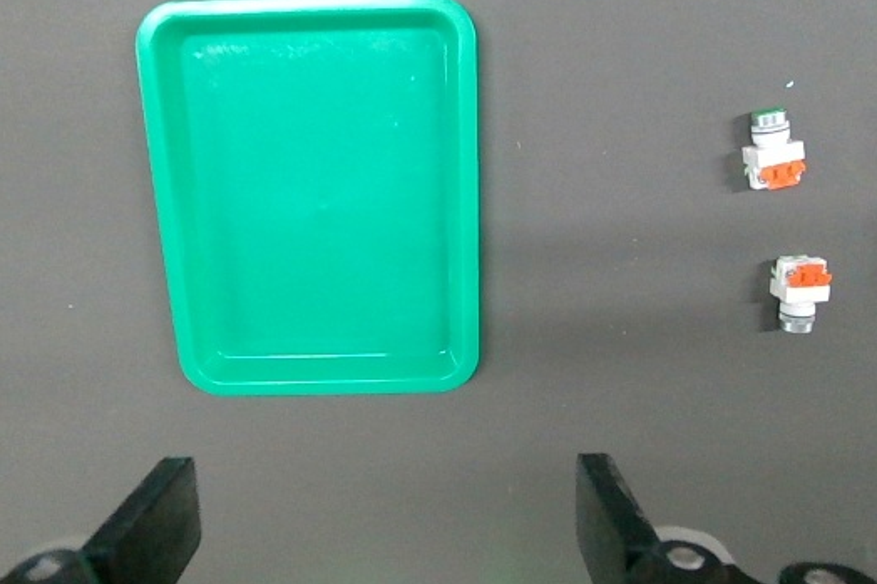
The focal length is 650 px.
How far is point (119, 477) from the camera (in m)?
0.633
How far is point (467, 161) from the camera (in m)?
0.517
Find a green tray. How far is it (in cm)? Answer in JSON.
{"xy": [312, 121], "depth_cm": 53.7}
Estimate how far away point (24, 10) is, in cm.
51.7
